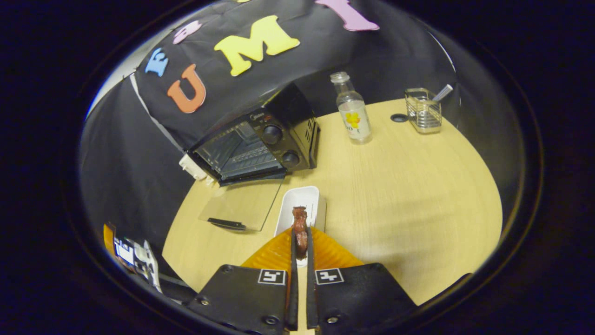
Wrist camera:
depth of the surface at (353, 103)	26cm
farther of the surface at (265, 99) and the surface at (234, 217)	the surface at (234, 217)
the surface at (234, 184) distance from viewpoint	42cm
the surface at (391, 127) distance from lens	32cm
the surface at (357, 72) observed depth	43cm
